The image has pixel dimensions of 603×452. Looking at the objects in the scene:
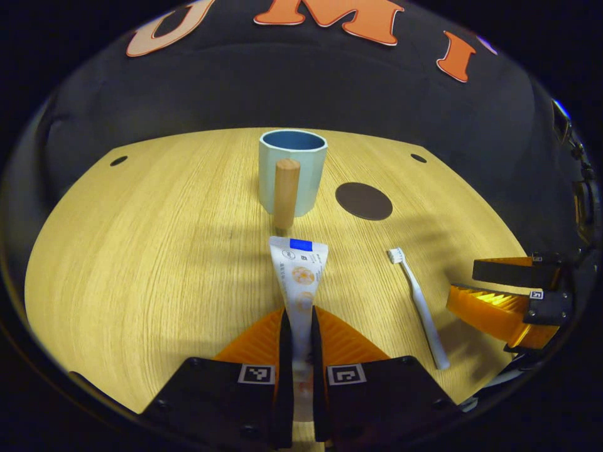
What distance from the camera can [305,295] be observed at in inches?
5.25

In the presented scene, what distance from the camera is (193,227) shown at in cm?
20.1

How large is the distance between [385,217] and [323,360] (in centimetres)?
22.1

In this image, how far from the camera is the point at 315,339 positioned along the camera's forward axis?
0.10 metres

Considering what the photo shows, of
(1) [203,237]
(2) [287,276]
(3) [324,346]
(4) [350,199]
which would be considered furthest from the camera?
(4) [350,199]

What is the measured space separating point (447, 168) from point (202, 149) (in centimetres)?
64.9

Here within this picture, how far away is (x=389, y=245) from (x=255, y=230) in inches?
6.02

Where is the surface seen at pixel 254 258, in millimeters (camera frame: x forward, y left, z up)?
(185, 44, -35)

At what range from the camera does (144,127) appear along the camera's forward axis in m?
0.40

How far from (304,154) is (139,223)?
0.22m

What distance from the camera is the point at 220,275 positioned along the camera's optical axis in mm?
166

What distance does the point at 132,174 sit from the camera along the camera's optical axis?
271 mm

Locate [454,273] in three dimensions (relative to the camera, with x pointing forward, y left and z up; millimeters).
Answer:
(196, -196, -67)

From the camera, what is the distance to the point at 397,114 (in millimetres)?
484

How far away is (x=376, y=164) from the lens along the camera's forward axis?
37.4cm

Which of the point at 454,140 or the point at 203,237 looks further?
the point at 454,140

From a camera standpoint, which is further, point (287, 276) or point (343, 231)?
point (343, 231)

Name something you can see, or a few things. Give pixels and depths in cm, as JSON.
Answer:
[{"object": "cup", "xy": [292, 171], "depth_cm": 14.1}, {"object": "toothpaste", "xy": [298, 276], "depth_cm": 14.0}, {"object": "wooden bench", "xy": [149, 251], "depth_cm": 16.8}]
